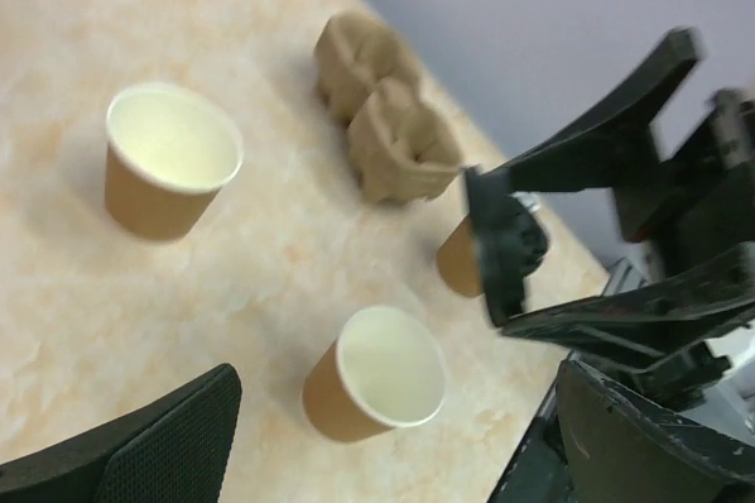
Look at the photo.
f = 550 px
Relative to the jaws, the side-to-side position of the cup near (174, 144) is 6.4 inches left.
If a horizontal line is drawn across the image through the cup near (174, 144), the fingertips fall below it.
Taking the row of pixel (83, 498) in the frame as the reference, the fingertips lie above it.
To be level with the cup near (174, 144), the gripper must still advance 10.3 inches.
